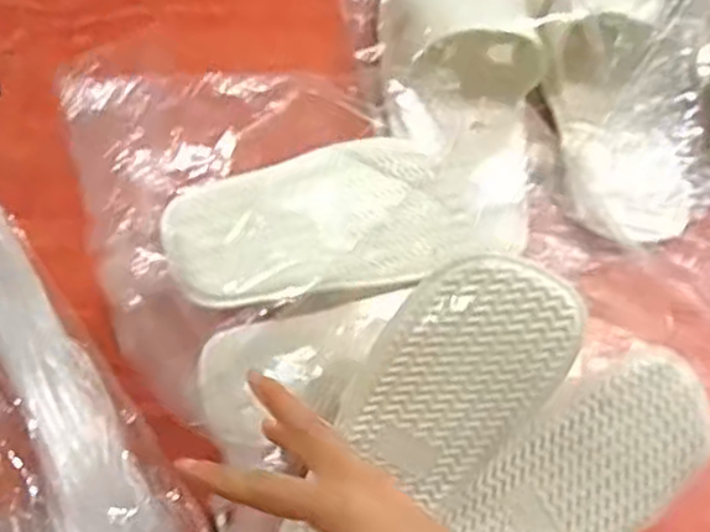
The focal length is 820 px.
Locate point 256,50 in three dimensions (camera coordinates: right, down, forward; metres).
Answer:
(-0.088, -0.180, 0.726)

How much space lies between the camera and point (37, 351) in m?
0.517

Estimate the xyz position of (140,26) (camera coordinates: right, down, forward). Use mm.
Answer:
(-181, -197, 693)

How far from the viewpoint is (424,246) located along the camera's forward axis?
576 millimetres

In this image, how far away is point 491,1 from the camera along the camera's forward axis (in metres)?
0.697

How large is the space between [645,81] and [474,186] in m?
0.142

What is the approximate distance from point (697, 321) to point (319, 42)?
0.370 metres

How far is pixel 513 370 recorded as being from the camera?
1.608 feet

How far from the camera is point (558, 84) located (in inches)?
27.60

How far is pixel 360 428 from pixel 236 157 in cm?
18.8

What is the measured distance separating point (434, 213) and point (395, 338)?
0.144m

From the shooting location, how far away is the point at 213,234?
49.8 centimetres

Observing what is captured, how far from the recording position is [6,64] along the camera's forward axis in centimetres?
64.7

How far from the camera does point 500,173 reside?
2.163 ft

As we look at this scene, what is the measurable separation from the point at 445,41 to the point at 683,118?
184mm

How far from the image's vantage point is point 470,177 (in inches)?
25.41

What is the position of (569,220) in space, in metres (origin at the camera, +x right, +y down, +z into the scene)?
(0.152, -0.029, 0.662)
